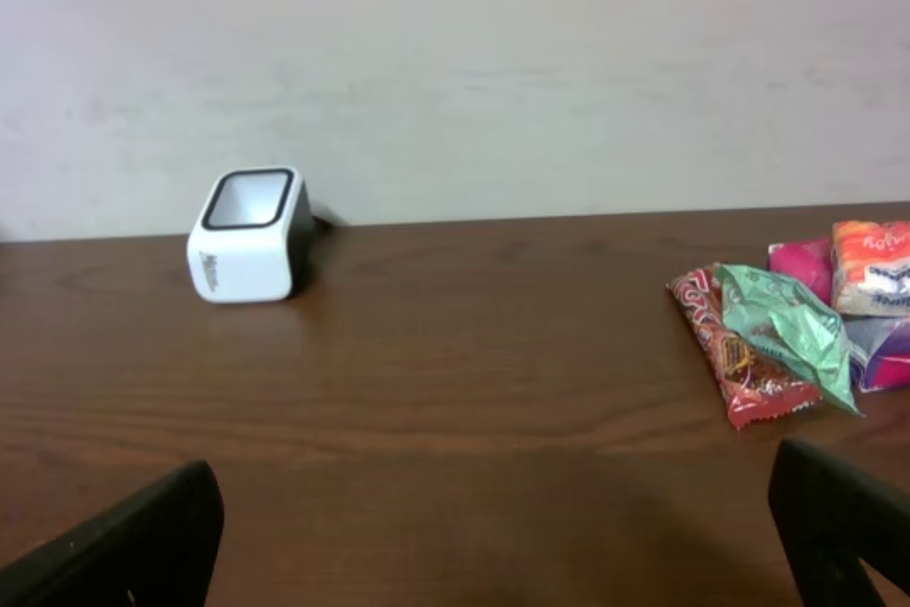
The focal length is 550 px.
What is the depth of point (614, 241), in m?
0.554
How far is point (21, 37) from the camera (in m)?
0.532
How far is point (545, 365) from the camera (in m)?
0.389
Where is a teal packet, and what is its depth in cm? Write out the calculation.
Position in the image: (777, 314)
Opposite edges: (718, 271), (848, 366)
Apparent size = √((848 - 718)² + (366 - 271)²) = 161 px
Real size ≈ 10.5 cm
Distance from the camera = focal length · real size / apparent size = 550 · 10.5 / 161 = 35.9 cm
